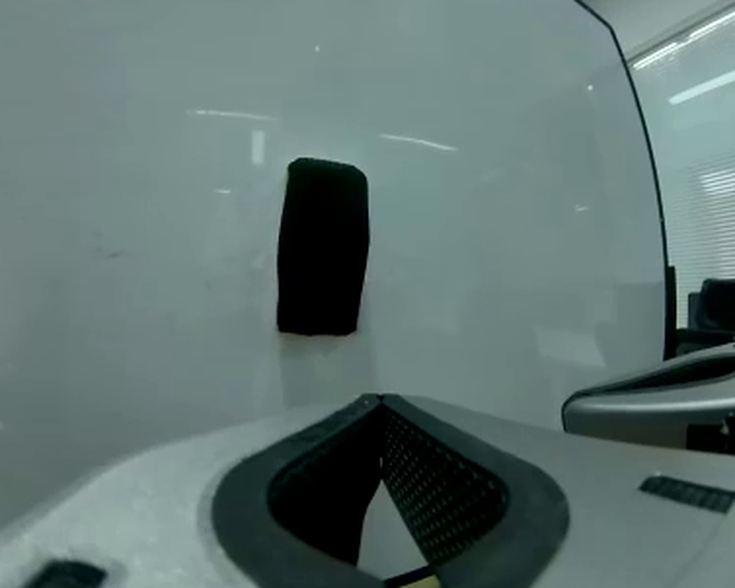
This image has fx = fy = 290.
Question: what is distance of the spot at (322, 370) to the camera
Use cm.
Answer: I'd estimate 20.2 cm.

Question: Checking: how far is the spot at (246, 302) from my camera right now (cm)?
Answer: It's 18.4 cm away.

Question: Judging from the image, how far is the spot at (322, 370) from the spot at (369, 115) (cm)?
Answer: Roughly 19.7 cm in a straight line.

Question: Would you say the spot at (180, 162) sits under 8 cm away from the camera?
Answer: No.

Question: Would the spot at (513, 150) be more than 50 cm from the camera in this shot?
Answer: No.

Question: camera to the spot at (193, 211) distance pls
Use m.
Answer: The spot at (193, 211) sits about 0.170 m away.

